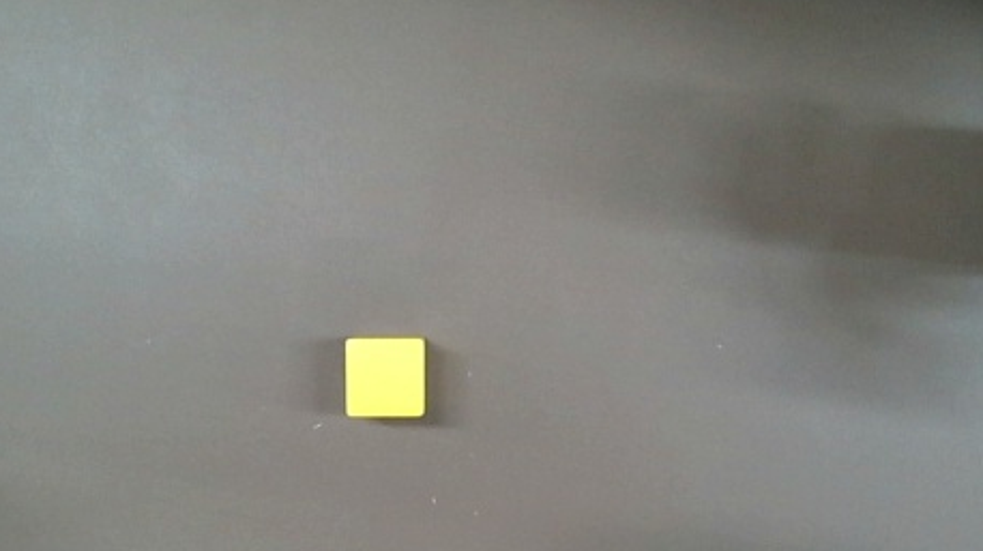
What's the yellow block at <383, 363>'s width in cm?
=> In reality, the yellow block at <383, 363> is 4.8 cm wide.
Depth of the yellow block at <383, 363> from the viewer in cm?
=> The depth of the yellow block at <383, 363> is 52.2 cm.
